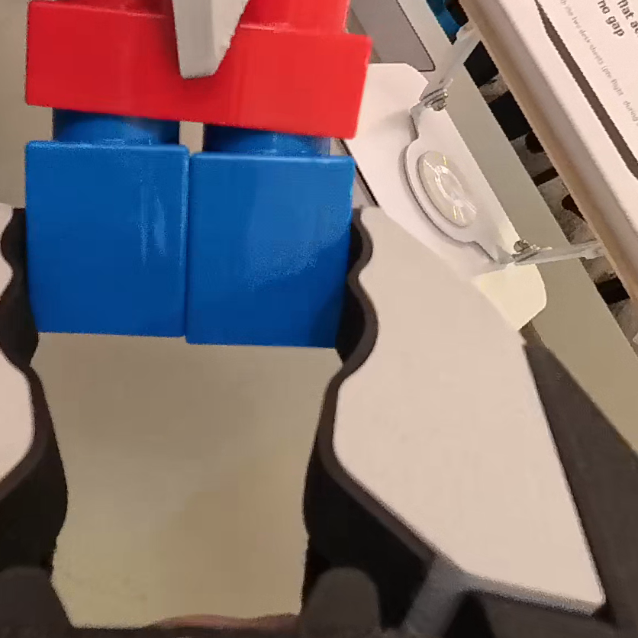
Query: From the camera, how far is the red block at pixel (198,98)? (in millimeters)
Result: 108 mm, roughly.
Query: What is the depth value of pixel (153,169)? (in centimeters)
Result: Estimated at 10.6 cm.
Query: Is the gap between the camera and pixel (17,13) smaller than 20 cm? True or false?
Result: false
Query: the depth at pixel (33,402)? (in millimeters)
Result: It's about 74 mm away.
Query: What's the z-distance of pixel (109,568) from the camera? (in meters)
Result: 0.212 m.
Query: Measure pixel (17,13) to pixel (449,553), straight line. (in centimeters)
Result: Around 29.5 cm, point to point.
